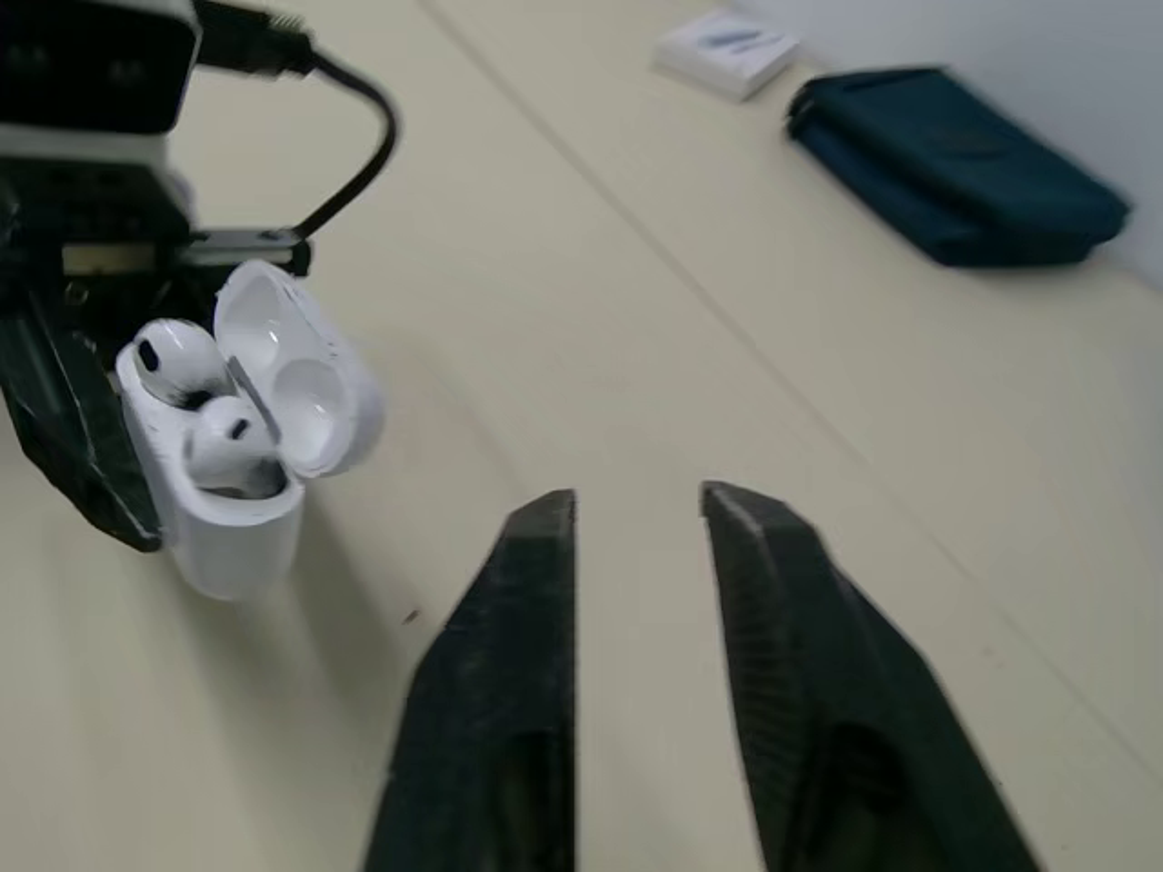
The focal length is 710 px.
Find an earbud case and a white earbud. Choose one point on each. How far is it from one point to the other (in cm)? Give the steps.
Earbud case: pixel (304, 376), depth ≈ 13.3 cm
White earbud: pixel (231, 458), depth ≈ 13.1 cm
Gap across the image ≈ 2.0 cm
Depth gap = 13.3 − 13.1 = 0.2 cm
Distance = √(gap across the image² + depth gap²) = √(2.0² + 0.2²) = 2.0 cm
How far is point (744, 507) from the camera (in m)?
0.09
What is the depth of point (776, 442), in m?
0.35
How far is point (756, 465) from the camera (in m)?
0.33
